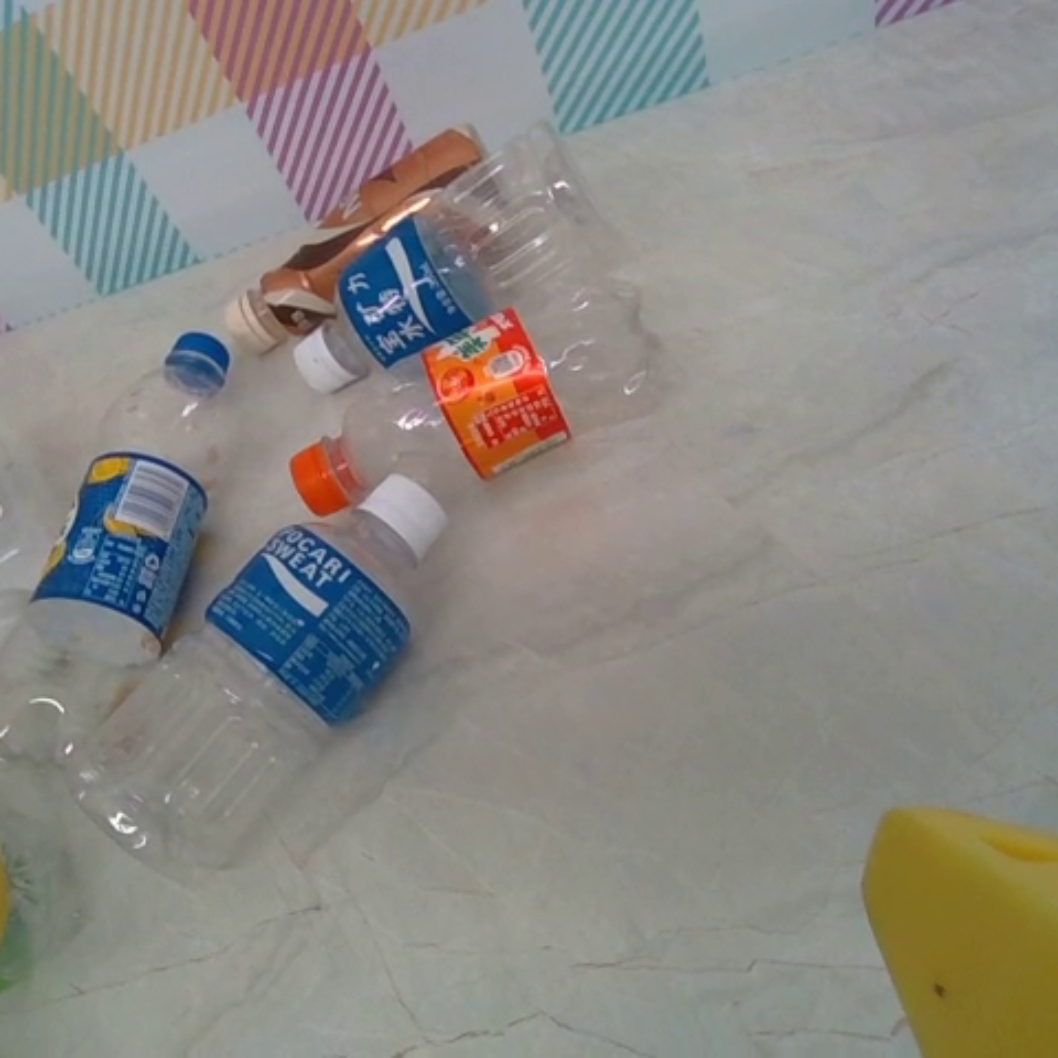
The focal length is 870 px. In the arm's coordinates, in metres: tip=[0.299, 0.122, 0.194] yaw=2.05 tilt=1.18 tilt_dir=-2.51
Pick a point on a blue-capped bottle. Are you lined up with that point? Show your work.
Blue-capped bottle: at (102, 605)
Spot straight below the gripper: below the image
Gap right in the image ≈ -0.188 m
Gap up in the image ≈ 0.167 m
Image right, in the arm's axes = (cos(yaw), sin(yaw)) = (cos(2.05), sin(2.05)) = (-0.461, 0.887)
Image up, in the arm's axes = (-sin(yaw), cos(yaw)) = (-0.887, -0.461)
Move = gap right * image right + gap up * image up = -0.188 * (-0.461, 0.887) + 0.167 * (-0.887, -0.461) = (-0.061, -0.244) m
Goal = tip + move = (0.299, 0.122) + (-0.061, -0.244) = (0.238, -0.122) m
Distance to move = sqrt((-0.061)^2 + (-0.244)^2) = 0.252 m
Lined up (within 0.02 m)? 0.252 >= 0.02, so no
